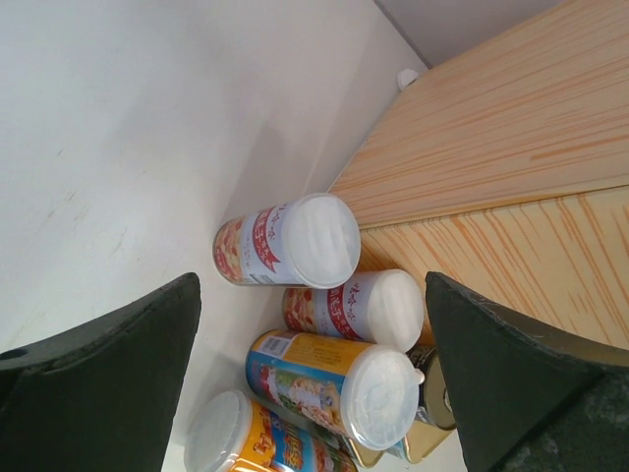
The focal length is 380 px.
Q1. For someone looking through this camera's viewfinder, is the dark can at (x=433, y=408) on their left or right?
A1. right

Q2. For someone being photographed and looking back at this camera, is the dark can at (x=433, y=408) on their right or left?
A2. left

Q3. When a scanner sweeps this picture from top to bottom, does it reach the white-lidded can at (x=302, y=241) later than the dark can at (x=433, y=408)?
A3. no

